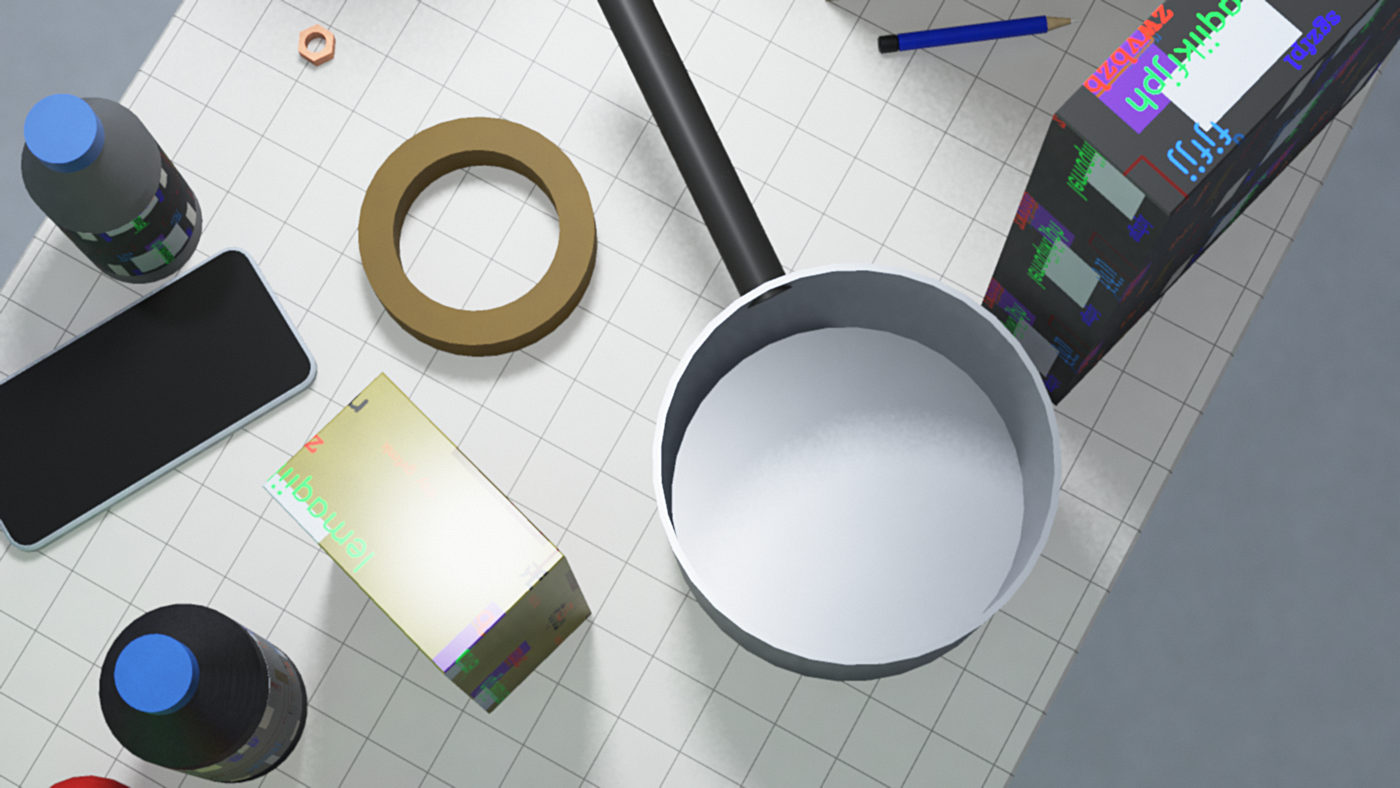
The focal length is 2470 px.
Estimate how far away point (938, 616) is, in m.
1.102
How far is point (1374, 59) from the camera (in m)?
1.062
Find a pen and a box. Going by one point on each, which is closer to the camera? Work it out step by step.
Pen: pixel (970, 33), depth ~ 115.6 cm
Box: pixel (432, 543), depth ~ 94.0 cm
Comparison: 94.0 < 115.6
Closer: box
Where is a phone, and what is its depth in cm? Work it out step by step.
Pixel: (143, 395)
Edges: (88, 329), (173, 469)
Size in the image = sqrt((173 - 88)**2 + (469 - 329)**2) = 164 px
Actual size ~ 7.8 cm
Distance = focal length * actual size / size in the image = 2470 * 7.8 / 164 = 117.5 cm
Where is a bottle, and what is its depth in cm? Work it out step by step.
Pixel: (202, 695)
Edges: (178, 771), (229, 617)
Size in the image = sqrt((229 - 178)**2 + (771 - 617)**2) = 162 px
Actual size ~ 6.4 cm
Distance = focal length * actual size / size in the image = 2470 * 6.4 / 162 = 97.6 cm
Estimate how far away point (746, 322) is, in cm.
107.0
